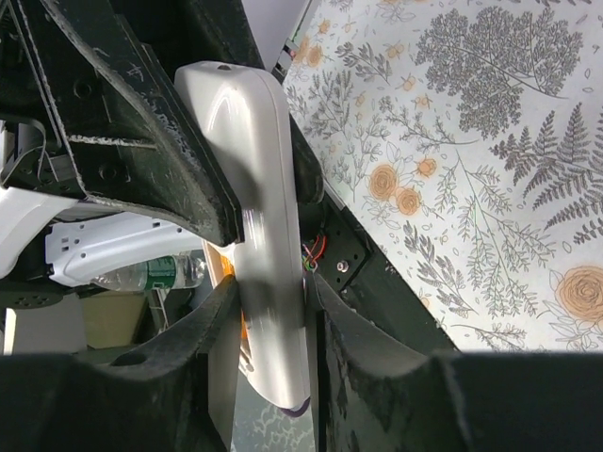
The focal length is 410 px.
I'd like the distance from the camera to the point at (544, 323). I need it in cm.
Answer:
32.5 centimetres, roughly.
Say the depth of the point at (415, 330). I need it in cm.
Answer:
About 41.6 centimetres from the camera.
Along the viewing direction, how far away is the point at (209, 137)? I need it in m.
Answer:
0.109 metres or so.
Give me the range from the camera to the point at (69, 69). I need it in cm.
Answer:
It's about 13.2 centimetres away.
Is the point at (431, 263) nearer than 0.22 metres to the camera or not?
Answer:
no
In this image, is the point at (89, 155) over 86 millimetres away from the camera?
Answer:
yes
